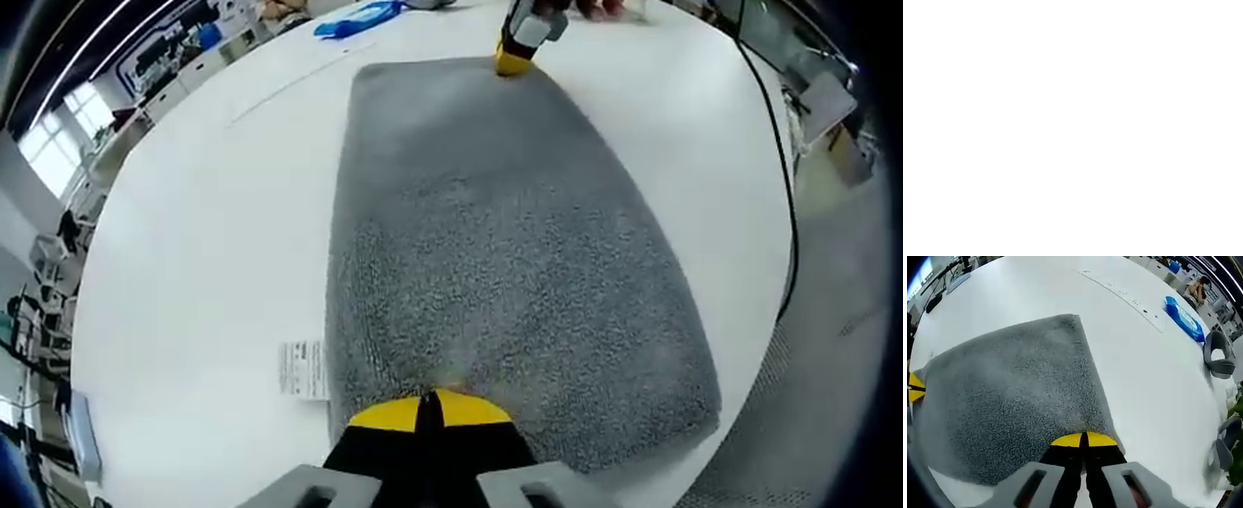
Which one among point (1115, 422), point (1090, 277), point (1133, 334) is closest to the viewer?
point (1115, 422)

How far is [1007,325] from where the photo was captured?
0.155m

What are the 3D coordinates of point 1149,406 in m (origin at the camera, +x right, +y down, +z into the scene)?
(0.101, 0.035, 0.146)

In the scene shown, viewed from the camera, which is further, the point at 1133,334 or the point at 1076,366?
the point at 1133,334

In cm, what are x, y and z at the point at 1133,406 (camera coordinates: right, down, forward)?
(7.3, 3.2, 14.3)

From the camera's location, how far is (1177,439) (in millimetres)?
134

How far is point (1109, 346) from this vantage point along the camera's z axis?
0.546 ft

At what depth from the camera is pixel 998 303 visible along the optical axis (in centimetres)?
16.9

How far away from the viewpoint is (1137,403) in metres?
0.145

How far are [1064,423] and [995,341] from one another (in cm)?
13.1

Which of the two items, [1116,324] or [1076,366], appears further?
[1116,324]

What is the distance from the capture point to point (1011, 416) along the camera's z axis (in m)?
0.111

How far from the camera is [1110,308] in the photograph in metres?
0.197

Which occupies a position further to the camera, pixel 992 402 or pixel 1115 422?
pixel 1115 422

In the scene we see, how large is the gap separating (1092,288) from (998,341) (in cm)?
21.9

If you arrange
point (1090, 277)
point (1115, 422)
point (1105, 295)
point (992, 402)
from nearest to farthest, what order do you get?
point (992, 402) < point (1115, 422) < point (1105, 295) < point (1090, 277)

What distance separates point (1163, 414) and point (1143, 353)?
100 mm

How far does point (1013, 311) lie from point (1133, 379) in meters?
0.214

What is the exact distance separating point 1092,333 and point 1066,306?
71 millimetres

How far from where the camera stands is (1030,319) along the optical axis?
0.163 meters

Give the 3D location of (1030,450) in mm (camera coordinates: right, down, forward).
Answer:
(-44, 67, 104)

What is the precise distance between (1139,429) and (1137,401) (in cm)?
3.6

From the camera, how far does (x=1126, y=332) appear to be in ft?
0.594
